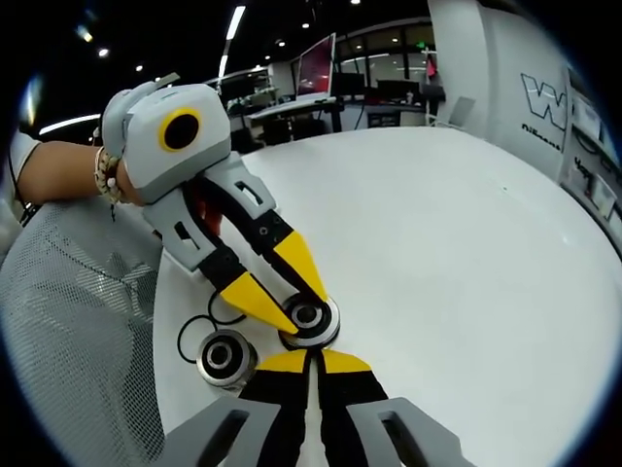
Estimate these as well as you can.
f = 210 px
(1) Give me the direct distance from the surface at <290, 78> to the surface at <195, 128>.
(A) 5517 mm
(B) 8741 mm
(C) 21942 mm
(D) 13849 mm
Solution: (A)
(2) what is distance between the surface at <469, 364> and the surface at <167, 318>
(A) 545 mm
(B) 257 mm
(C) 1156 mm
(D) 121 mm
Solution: (B)
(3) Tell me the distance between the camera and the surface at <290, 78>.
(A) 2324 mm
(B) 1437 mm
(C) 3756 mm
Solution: (C)
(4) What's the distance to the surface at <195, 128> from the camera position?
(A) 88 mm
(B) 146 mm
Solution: (A)
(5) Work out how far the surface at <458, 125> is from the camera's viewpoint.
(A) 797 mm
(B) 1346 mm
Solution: (B)
